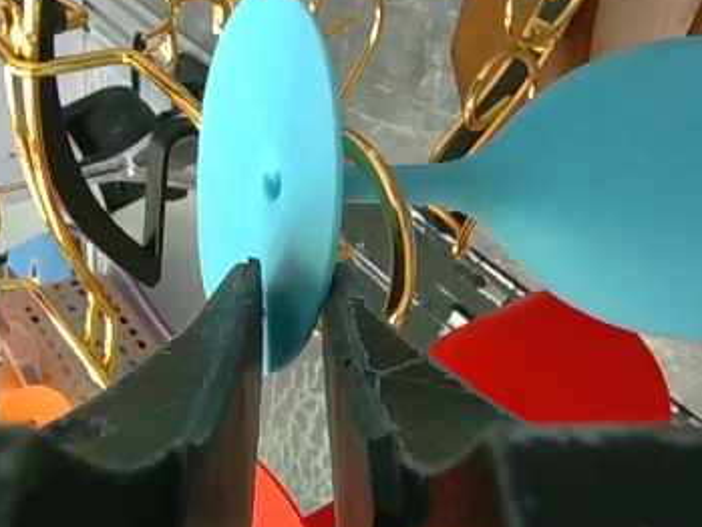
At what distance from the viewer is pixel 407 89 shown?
0.500 metres

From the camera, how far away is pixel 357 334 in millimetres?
106

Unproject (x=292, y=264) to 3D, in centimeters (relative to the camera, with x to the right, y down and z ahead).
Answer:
(-1.1, 0.0, 14.2)

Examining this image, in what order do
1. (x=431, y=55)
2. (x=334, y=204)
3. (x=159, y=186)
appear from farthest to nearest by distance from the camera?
(x=431, y=55) > (x=159, y=186) > (x=334, y=204)

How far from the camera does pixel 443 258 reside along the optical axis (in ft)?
1.724

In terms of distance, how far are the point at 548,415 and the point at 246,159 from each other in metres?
0.147

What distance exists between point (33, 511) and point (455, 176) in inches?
5.75

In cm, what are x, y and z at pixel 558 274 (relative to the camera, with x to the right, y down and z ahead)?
(4.4, 0.2, 17.2)

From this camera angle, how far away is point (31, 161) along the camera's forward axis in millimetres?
218

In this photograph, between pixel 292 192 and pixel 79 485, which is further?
pixel 292 192

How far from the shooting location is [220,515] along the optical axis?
73 mm

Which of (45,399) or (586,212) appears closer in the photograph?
(586,212)

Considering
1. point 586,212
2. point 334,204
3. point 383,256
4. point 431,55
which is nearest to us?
point 334,204

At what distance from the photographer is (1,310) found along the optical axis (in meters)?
0.887

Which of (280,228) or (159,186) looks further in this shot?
(159,186)

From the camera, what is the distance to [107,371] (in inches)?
11.14

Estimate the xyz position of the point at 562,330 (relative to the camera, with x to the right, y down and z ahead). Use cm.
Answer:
(7.4, 2.3, 28.4)

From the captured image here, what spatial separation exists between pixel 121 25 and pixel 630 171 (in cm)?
71.7

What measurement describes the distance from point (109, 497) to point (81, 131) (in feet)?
1.818

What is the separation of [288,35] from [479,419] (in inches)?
3.47

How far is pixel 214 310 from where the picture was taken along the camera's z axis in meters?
0.117

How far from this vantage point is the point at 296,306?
0.139 metres

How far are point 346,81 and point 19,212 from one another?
24.6 cm
